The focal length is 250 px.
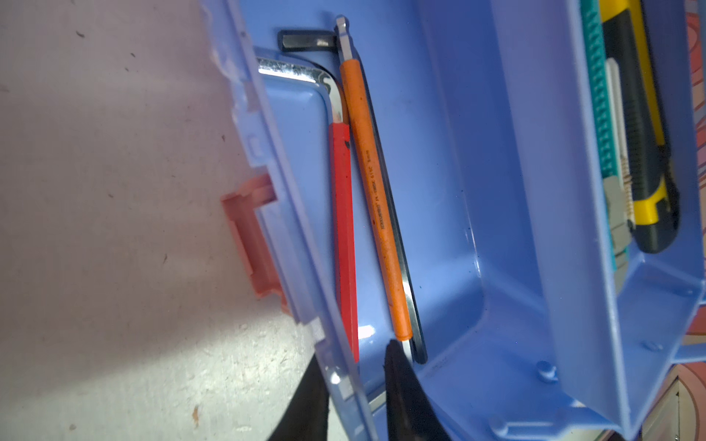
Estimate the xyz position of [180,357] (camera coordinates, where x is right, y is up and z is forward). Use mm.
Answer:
(-81, -61, 115)

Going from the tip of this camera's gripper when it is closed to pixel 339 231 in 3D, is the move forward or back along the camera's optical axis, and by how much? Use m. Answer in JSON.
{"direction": "forward", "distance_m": 0.046}

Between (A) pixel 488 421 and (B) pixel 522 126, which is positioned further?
(A) pixel 488 421

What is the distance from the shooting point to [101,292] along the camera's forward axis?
4.02 inches

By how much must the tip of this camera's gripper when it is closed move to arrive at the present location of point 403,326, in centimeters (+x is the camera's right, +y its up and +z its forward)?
(3.1, -1.4, 6.1)

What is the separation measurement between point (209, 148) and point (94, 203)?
4.8 centimetres

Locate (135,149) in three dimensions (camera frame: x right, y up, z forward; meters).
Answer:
(-0.094, 0.027, 0.106)

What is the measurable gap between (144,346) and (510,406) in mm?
184

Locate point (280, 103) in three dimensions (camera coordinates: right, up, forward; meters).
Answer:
(-0.038, 0.054, 0.126)

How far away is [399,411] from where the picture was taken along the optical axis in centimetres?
6.8

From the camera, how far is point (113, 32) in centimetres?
10.2

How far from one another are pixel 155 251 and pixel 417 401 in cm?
11.8

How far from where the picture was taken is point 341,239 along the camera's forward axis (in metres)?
0.140

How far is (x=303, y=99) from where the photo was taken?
131 millimetres

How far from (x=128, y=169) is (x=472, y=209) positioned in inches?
7.52

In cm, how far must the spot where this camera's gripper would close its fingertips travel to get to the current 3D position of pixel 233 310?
6.8

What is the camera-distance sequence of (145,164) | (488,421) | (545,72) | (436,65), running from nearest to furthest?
(545,72)
(145,164)
(488,421)
(436,65)

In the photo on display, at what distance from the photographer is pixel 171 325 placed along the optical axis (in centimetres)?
11.3

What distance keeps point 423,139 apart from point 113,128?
0.509 ft

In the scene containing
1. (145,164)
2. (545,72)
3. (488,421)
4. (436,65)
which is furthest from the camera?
(436,65)

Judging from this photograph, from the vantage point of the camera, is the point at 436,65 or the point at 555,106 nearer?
the point at 555,106

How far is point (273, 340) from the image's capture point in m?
0.133

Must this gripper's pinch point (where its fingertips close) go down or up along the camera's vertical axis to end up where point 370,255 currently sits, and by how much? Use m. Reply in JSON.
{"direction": "up", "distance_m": 0.028}

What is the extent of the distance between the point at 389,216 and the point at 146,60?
0.440 feet

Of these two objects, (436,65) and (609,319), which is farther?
(436,65)

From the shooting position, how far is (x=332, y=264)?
0.143 m

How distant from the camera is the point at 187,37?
0.370 feet
